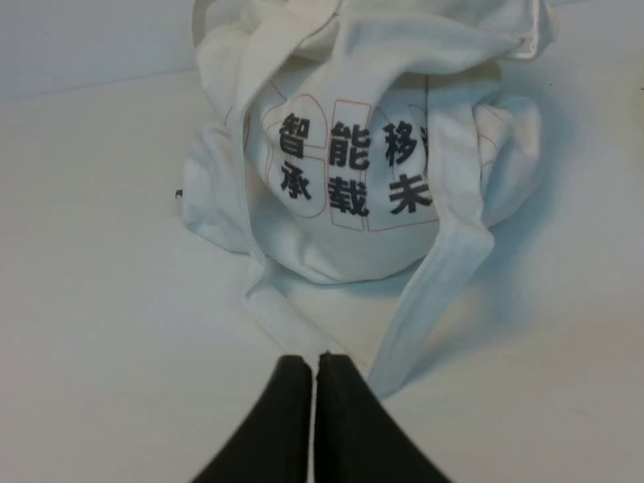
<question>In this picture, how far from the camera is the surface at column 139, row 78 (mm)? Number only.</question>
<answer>539</answer>
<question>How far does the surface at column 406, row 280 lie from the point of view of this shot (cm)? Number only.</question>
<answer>32.4</answer>
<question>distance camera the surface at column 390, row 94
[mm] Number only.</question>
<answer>271</answer>
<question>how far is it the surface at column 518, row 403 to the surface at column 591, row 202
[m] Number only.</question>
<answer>0.149</answer>
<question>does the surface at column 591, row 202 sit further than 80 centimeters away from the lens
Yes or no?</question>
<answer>no</answer>
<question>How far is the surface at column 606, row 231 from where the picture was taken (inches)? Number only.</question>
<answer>13.3</answer>
